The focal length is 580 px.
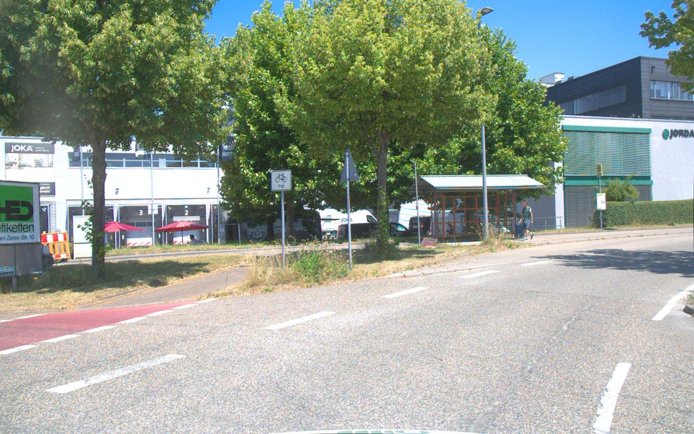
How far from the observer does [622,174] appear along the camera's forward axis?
128 feet

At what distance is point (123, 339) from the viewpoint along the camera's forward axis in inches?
299

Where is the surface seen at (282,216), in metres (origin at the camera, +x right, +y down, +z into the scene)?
(-3.66, 0.16, 30.52)

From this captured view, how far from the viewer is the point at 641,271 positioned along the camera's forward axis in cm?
1357

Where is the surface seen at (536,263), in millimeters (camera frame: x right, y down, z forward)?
(4798, 1243, 15261)

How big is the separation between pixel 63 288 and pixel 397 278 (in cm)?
784

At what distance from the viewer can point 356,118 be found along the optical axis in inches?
638

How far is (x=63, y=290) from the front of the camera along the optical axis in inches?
526

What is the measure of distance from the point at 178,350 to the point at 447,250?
44.6ft

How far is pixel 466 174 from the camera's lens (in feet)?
89.6

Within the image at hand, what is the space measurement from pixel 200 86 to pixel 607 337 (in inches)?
383

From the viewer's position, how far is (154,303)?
1156 cm

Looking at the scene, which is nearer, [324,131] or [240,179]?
[324,131]

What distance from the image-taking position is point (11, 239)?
13.6 metres

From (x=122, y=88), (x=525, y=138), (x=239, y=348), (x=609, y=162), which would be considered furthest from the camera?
(x=609, y=162)

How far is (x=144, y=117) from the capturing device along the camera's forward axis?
1246 centimetres

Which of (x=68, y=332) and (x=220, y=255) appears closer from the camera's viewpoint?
(x=68, y=332)

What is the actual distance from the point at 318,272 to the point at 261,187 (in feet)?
46.3

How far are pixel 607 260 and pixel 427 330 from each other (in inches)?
414

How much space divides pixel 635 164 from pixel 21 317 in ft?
127

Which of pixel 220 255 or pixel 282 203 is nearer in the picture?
pixel 220 255

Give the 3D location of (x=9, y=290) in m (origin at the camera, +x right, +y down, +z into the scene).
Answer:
(-7.93, 1.70, 13.51)

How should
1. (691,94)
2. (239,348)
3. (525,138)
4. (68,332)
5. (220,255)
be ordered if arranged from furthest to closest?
(525,138), (220,255), (691,94), (68,332), (239,348)
